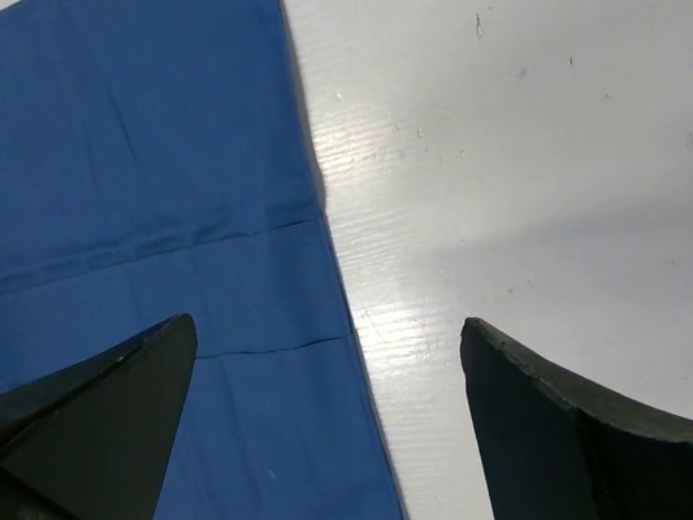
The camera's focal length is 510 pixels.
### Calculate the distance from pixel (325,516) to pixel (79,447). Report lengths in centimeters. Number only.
25.3

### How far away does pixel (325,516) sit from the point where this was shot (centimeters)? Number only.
30.4

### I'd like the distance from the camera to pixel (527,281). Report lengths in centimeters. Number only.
24.5

